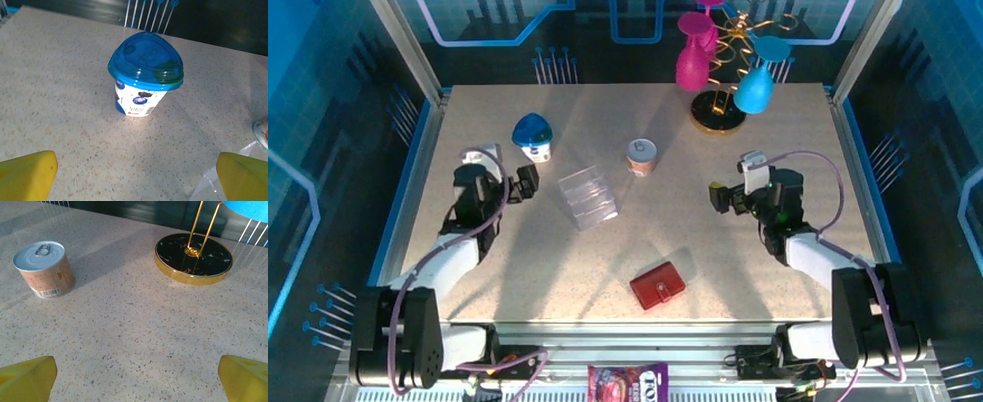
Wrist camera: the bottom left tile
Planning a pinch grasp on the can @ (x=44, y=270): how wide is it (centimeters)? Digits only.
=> 7.0
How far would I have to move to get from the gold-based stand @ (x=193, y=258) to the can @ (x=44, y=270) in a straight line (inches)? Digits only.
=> 10.3
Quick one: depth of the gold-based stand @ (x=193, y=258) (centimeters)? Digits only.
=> 31.9
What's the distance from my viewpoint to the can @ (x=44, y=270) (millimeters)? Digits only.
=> 229
